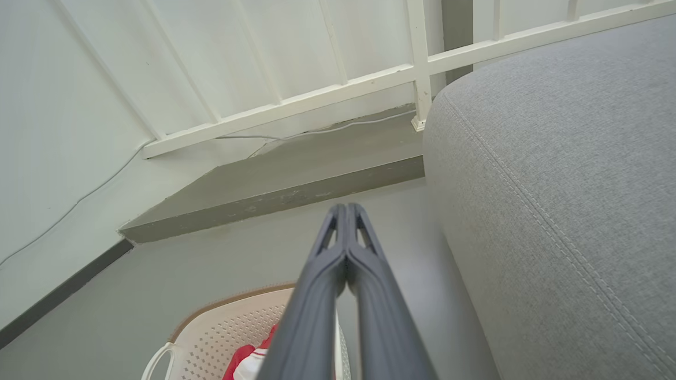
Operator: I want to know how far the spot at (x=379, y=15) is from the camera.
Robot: ~88.6 centimetres
